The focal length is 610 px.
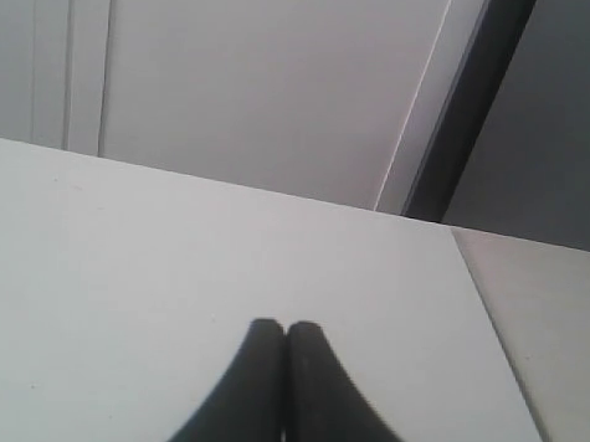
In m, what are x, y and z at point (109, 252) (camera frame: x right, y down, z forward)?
(-0.166, 0.028, 0.547)

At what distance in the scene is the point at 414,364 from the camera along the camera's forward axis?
1.670 ft

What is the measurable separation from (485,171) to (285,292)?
59.8cm

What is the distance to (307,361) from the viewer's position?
3.86 inches

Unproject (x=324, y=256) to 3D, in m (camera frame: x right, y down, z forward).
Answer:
(0.030, 0.035, 0.611)

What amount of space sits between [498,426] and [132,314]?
11.60 inches

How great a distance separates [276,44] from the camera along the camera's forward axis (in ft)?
3.356

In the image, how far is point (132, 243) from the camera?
0.563 m

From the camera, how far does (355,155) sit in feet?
3.672

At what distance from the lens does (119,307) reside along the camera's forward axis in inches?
19.37

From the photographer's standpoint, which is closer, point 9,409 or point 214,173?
point 9,409

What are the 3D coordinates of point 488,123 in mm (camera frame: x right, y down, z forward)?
(313, -158, 995)

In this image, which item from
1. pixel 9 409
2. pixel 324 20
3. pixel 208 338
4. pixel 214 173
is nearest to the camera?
pixel 9 409

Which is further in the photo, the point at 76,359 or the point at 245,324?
the point at 245,324

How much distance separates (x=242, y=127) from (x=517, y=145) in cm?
46.8

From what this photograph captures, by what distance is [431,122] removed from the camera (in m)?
1.075

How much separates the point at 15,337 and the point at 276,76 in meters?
0.713

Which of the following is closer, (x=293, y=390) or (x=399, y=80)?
(x=293, y=390)

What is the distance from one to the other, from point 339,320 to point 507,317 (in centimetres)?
17.5

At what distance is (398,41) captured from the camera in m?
1.005

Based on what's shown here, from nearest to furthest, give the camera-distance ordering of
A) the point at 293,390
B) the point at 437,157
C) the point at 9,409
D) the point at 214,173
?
the point at 293,390
the point at 9,409
the point at 437,157
the point at 214,173

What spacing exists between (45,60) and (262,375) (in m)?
1.103

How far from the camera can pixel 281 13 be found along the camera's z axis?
3.269ft
